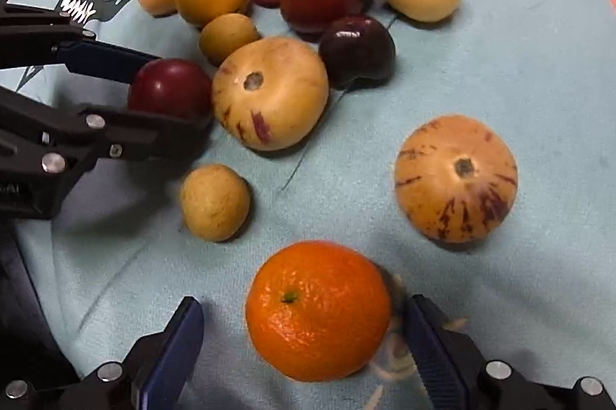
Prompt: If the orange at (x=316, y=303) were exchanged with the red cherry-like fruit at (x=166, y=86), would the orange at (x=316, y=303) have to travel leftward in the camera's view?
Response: yes

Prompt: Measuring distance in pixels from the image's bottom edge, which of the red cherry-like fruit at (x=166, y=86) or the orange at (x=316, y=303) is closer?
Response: the orange

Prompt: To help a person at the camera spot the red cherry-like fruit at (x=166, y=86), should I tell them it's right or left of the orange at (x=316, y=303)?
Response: left

